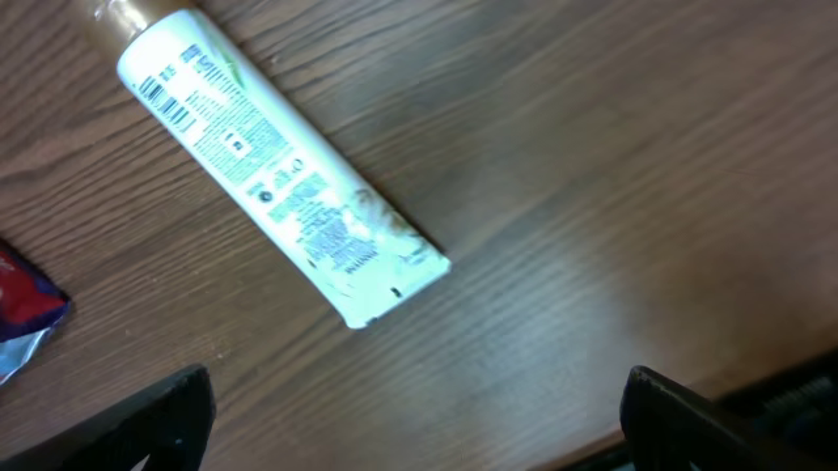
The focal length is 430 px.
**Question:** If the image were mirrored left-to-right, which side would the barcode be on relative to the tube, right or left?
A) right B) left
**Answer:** A

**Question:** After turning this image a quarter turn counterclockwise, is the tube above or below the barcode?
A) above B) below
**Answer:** A

